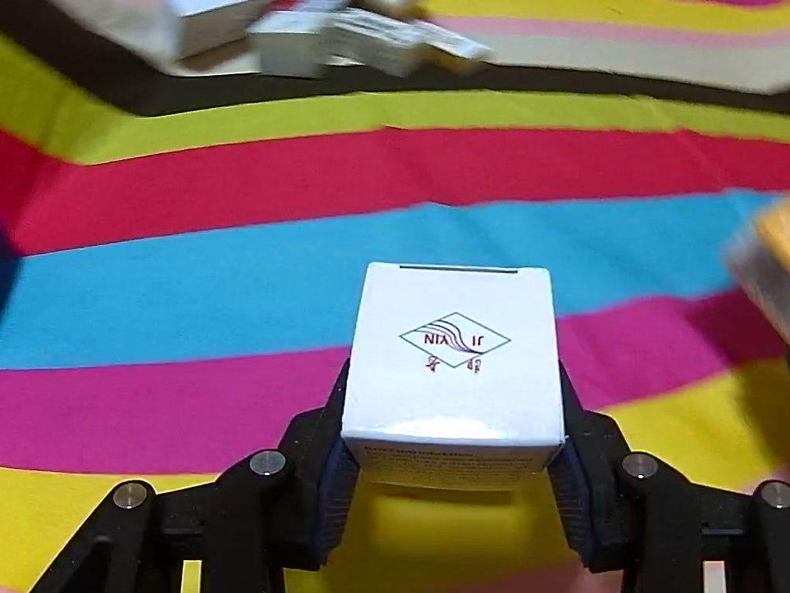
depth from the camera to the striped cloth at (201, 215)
about 8 in
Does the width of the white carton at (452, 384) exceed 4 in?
no
